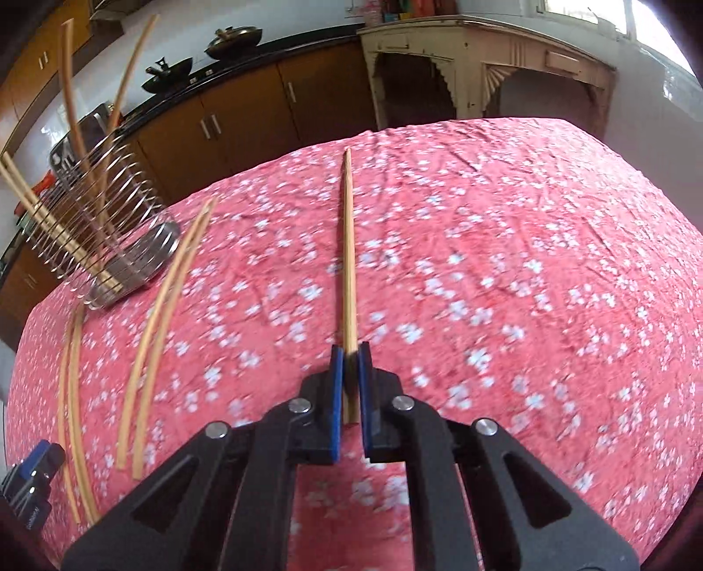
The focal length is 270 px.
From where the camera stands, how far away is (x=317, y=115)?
1.089m

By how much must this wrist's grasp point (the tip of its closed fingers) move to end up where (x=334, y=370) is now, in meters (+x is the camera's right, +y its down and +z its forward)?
(-0.007, -0.005, -0.031)

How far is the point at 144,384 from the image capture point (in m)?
0.132

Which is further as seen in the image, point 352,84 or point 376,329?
point 352,84

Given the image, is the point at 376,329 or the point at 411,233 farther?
the point at 411,233

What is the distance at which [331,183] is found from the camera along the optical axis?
22.9cm

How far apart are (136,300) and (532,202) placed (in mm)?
350

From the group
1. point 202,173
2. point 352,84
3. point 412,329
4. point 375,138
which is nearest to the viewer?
point 412,329

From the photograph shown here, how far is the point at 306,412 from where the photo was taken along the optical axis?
0.249 feet

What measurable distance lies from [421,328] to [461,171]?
165mm

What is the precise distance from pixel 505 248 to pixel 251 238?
184mm

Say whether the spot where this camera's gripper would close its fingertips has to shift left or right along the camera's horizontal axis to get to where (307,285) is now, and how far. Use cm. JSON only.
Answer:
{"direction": "left", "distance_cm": 2.7}

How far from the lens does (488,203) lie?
0.602ft

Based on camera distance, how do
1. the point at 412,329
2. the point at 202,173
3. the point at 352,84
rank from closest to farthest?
the point at 412,329 < the point at 352,84 < the point at 202,173

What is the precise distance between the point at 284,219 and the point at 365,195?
0.068 meters

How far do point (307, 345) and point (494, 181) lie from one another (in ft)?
0.671

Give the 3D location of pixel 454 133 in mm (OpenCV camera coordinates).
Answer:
(127, -186, 273)

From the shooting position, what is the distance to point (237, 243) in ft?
0.652

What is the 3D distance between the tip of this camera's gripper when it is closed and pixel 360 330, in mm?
17

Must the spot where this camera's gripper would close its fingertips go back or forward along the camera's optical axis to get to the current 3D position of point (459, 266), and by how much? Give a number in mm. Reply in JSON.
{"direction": "forward", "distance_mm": 22}

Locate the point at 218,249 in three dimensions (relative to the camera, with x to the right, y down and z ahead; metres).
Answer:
(-0.108, -0.031, 0.201)

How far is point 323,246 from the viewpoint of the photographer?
180 mm

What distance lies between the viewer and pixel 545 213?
0.169 meters

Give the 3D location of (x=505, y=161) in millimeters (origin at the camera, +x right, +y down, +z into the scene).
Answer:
(157, -127, 221)

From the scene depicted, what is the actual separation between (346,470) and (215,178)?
1401 millimetres

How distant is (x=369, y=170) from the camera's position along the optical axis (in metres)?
0.233

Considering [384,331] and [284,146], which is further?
[284,146]
